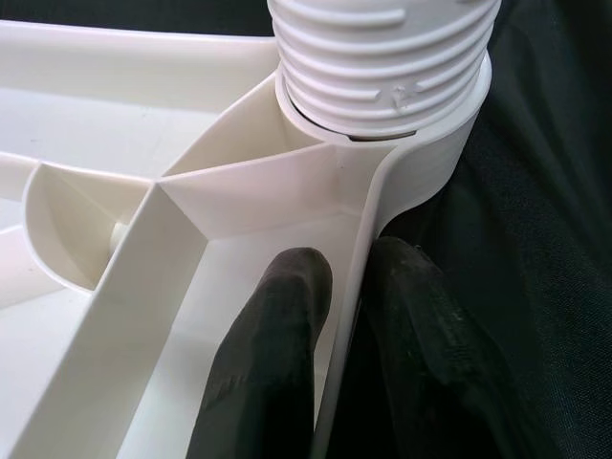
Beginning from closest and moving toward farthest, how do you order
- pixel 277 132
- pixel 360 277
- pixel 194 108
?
pixel 360 277
pixel 277 132
pixel 194 108

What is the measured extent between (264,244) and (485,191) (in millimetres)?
81

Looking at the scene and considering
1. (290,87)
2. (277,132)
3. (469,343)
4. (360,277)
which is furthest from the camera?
(277,132)

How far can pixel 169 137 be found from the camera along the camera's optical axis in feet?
0.58

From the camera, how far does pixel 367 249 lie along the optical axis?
0.294ft

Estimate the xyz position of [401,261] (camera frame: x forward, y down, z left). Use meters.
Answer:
(0.080, 0.007, -0.019)

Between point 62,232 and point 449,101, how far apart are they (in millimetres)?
135

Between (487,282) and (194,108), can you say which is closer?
(487,282)

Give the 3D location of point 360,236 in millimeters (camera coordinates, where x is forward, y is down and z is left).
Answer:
(90, 2, -12)

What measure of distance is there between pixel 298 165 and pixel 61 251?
0.09 metres

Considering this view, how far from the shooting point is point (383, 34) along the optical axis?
76 millimetres

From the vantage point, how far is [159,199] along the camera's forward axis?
0.13 metres

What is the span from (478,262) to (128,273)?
0.362ft

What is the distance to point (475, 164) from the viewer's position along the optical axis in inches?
5.66

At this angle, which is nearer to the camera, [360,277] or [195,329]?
[360,277]

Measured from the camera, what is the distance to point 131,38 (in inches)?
6.40

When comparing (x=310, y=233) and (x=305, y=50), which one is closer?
(x=305, y=50)

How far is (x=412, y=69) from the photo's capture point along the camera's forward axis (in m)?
0.08

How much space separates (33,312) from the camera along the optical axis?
0.495 feet

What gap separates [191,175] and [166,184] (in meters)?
0.01

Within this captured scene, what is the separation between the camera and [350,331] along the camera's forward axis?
0.251 feet

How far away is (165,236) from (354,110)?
77mm

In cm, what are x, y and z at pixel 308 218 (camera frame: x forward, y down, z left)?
(13.5, -0.4, 0.0)
